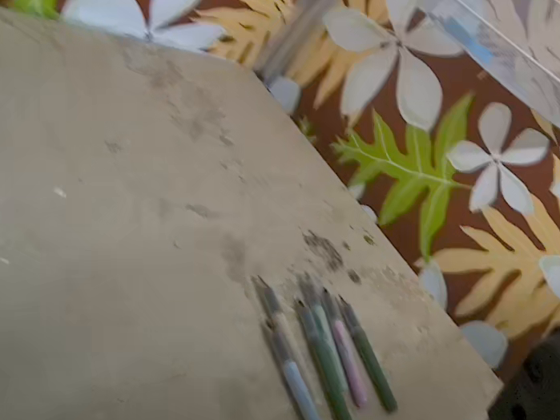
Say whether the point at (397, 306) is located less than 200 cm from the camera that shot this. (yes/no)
Yes.
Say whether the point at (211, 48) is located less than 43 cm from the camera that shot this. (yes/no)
No.
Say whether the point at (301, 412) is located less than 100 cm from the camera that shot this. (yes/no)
Yes.
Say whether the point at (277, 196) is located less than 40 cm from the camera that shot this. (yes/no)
No.
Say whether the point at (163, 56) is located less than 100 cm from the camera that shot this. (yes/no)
Yes.
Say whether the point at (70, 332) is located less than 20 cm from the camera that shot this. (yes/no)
No.
